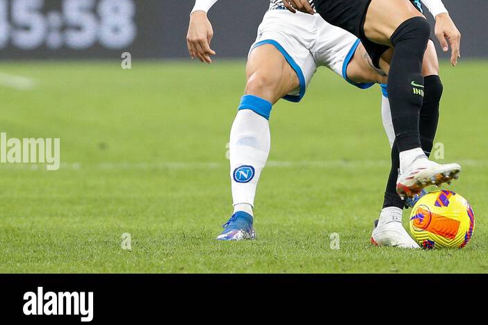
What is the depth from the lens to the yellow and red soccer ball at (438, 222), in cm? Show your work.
Edges: (409, 218), (475, 219)
Actual size across the view ≈ 28.2 cm
Apparent size = √((475 − 409)² + (219 − 218)²) = 66 px
Focal length ≈ 1430 px
Distance = focal length × actual size / apparent size = 1430 × 28.2 / 66 = 611.0 cm
